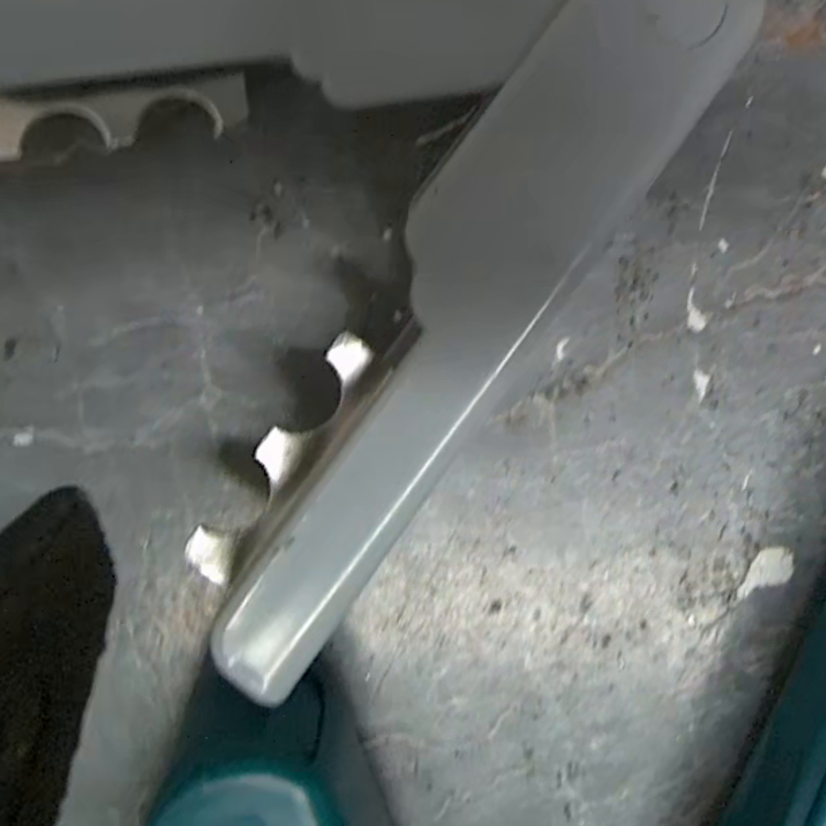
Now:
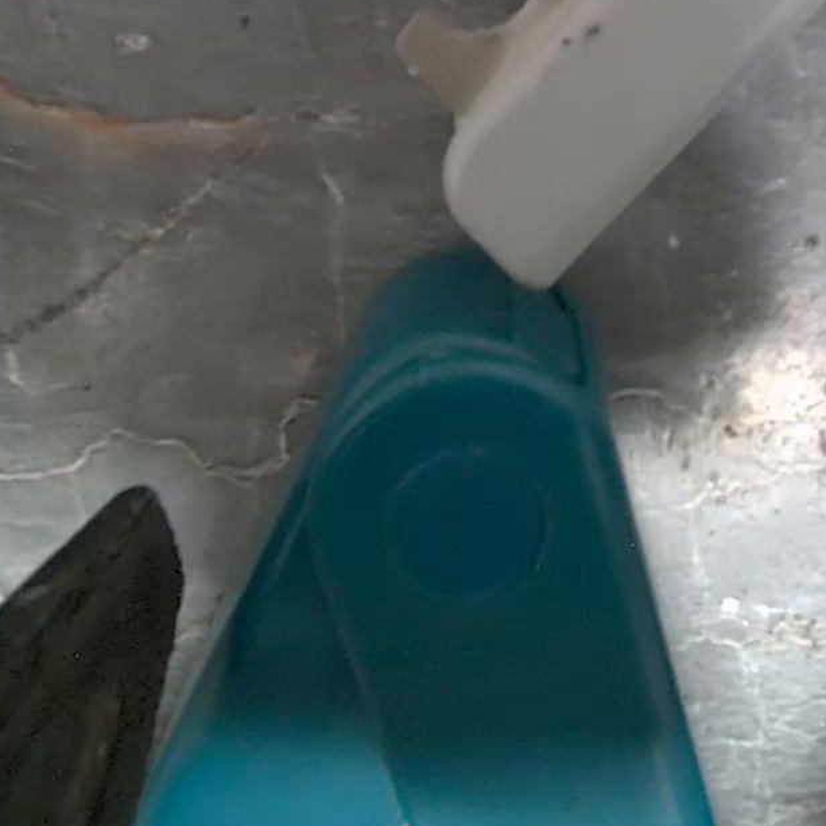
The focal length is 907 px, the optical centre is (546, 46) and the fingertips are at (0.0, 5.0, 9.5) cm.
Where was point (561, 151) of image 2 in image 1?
[283, 616]
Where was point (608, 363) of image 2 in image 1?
[361, 723]
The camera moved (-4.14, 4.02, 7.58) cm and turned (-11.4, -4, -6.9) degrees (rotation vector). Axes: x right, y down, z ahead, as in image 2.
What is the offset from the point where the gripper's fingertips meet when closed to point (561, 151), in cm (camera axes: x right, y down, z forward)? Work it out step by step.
Same point in image 1: (283, 616)
Lens distortion: small
Without the rotation = (283, 616) rotated by (11.4, 4, 6.9) degrees = (322, 355)
Parallax in x = 322 - 561 = -239 px
Pixels from centre = 322 - 546 = -224 px
Depth = (focal length · move right - pixels from centre · move ahead) / parallax = (907 · (-4.14) - (-224) · 7.58) / (-239) = (-3754.98 - (-1697.92)) / (-239) = -2057.06 / (-239) = 8.6 cm
Right of the camera = (x - centre x) · depth / focal length = (561 - 546) · 8.6 / 907 = 0.1 cm
Down from the camera = (y - centre y) · depth / focal length = (151 - 46) · 8.6 / 907 = 1.0 cm
From the fingertips = (right, down, depth) - fingertips = (0.1, 1.0, 8.6) - (0.0, 5.0, 9.5) = (0.1, -4.0, -0.9) cm
Between the fingers? no
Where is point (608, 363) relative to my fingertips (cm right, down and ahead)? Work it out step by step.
Same point in image 1: (361, 723)
Lens distortion: small
Without the rotation = (361, 723) rotated by (11.4, 4, 6.9) degrees = (383, 450)
Parallax in x = 383 - 608 = -225 px
Pixels from centre = 383 - 546 = -163 px
Depth = (focal length · move right - pixels from centre · move ahead) / parallax = (907 · (-4.14) - (-163) · 7.58) / (-225) = (-3754.98 - (-1235.54)) / (-225) = -2519.44 / (-225) = 11.2 cm
Right of the camera ≈ 0.8 cm
Down from the camera ≈ 3.7 cm
From the fingertips = (right, down, depth) - fingertips = (0.8, 3.7, 11.2) - (0.0, 5.0, 9.5) = (0.8, -1.3, 1.7) cm
Between the fingers? no
